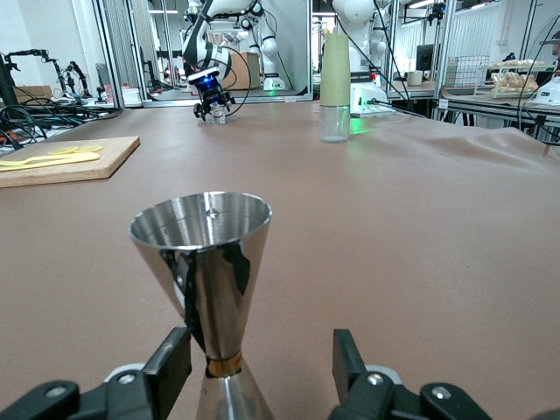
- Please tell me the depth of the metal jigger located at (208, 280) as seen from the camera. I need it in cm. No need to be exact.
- Roughly 10 centimeters.
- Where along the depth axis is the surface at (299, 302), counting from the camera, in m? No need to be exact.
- Roughly 0.26 meters.
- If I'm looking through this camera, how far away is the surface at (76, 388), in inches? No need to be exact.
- Roughly 4 inches.
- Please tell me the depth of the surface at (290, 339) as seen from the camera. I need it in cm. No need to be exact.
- Roughly 22 centimeters.
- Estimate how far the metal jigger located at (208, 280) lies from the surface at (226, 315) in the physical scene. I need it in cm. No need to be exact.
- Roughly 2 centimeters.
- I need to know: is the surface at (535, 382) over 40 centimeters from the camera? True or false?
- False.
